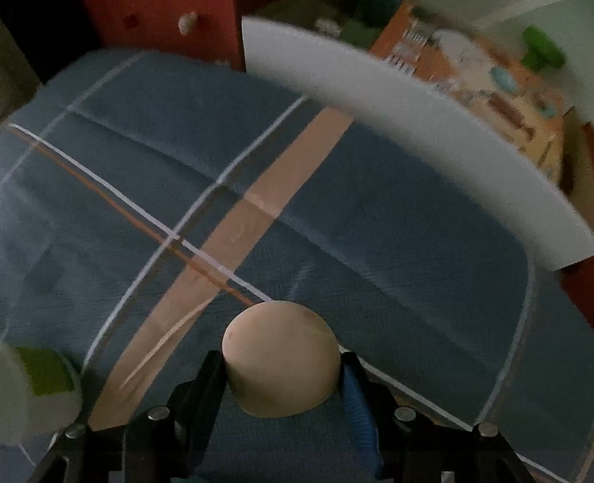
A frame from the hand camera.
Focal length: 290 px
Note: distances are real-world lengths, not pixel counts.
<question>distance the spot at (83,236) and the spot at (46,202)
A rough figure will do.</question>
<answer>6 centimetres</answer>
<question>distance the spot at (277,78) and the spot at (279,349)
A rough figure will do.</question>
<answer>25 centimetres</answer>
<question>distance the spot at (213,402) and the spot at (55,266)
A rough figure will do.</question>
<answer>16 centimetres</answer>
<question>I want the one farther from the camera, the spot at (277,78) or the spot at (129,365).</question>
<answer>The spot at (277,78)</answer>
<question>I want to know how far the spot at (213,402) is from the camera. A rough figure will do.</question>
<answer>9 centimetres</answer>
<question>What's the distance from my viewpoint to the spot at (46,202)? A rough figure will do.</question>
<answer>17 centimetres</answer>
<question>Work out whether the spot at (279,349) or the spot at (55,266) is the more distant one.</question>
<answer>The spot at (55,266)</answer>
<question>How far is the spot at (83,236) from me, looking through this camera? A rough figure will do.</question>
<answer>16 centimetres</answer>
